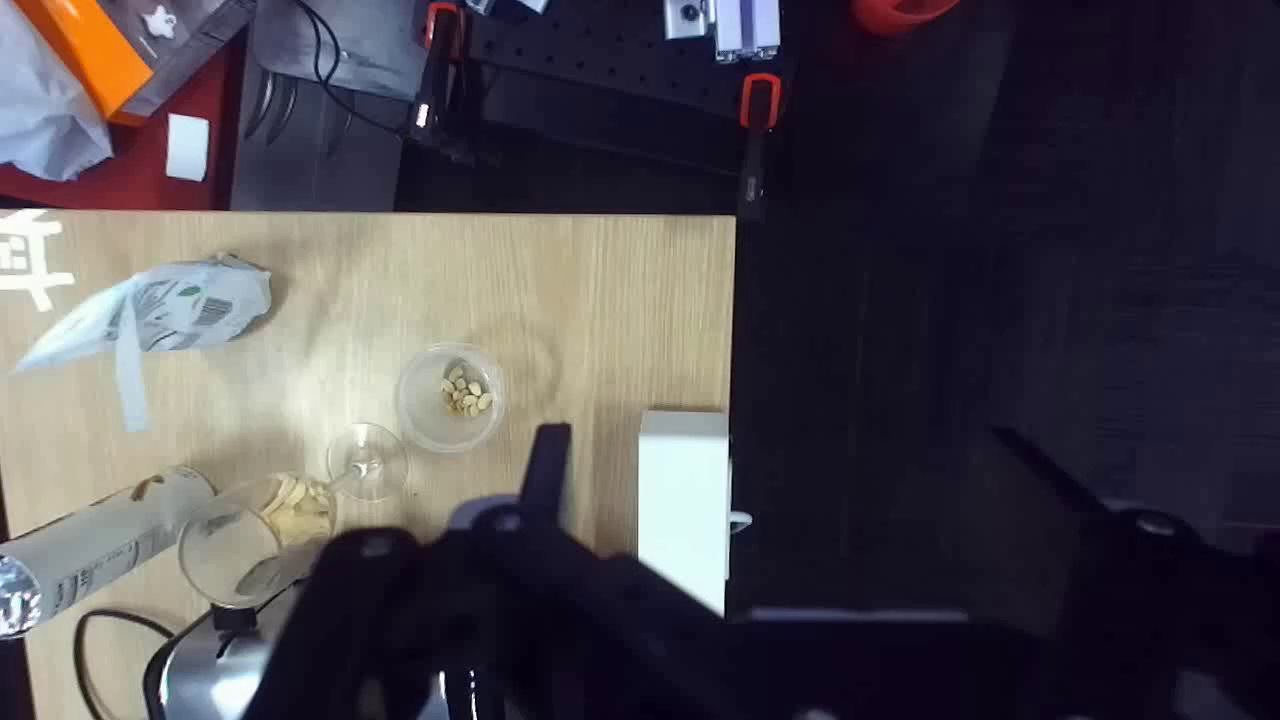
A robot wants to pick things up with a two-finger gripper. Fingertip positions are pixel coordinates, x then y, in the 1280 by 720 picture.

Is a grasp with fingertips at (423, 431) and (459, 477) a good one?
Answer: No

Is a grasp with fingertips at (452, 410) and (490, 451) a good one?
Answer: Yes

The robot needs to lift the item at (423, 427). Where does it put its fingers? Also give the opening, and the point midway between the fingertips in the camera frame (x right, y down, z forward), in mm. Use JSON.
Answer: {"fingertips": [[456, 406], [494, 452]], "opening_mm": 54, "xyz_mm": [-149, 59, 664]}

